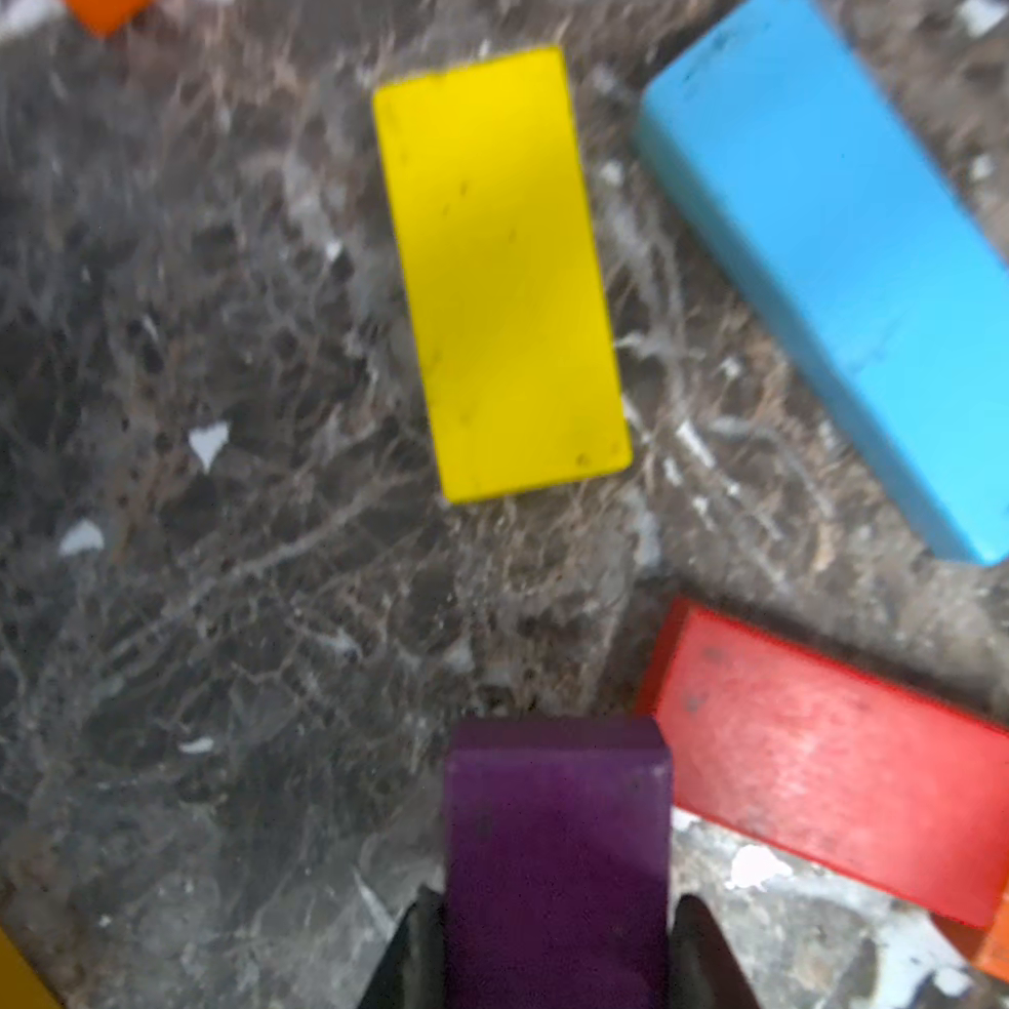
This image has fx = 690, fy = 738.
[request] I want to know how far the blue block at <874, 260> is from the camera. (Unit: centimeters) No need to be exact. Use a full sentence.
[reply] The depth of the blue block at <874, 260> is 10 cm.
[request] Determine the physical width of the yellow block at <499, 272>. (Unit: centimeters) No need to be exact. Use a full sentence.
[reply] Width-wise, the yellow block at <499, 272> comes in at 3 cm.
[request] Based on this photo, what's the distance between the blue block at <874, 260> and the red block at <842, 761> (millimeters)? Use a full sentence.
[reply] In the real scene, the blue block at <874, 260> and the red block at <842, 761> are separated by 72 mm, point to point.
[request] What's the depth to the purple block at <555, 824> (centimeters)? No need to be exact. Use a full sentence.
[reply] In camera coordinates, the purple block at <555, 824> has a depth of 9 cm.
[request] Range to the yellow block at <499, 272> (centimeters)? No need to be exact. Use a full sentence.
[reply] The yellow block at <499, 272> is at a depth of 11 cm.
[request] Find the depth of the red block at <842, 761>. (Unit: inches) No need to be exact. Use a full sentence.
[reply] The red block at <842, 761> has a depth from the camera of 4 in.
